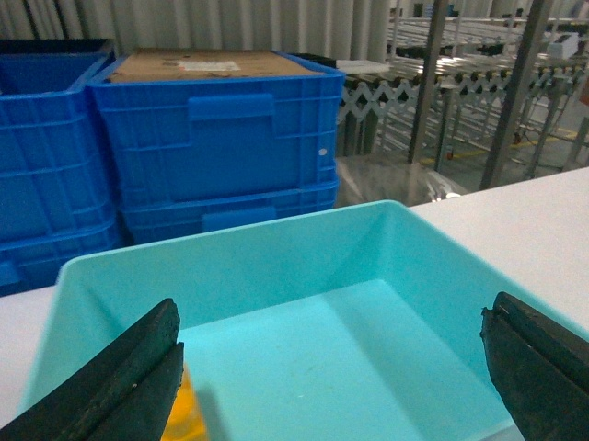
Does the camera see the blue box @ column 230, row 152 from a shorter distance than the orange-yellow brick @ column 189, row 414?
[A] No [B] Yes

[A] No

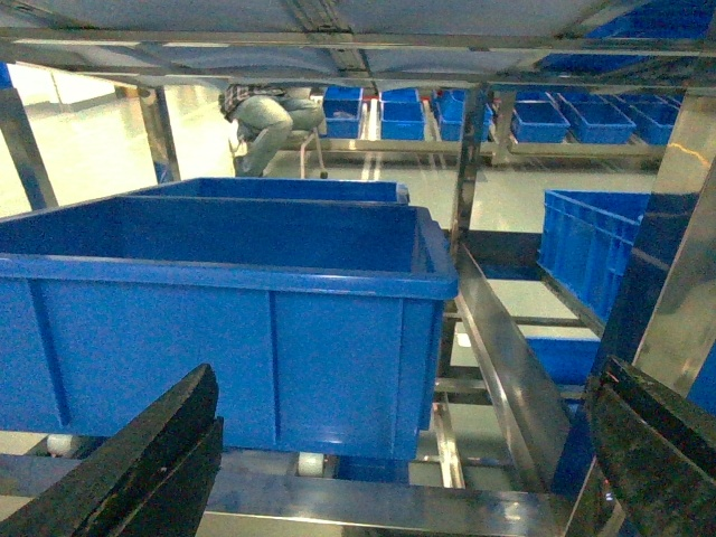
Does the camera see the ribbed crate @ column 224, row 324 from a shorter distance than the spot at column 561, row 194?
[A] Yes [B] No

[A] Yes

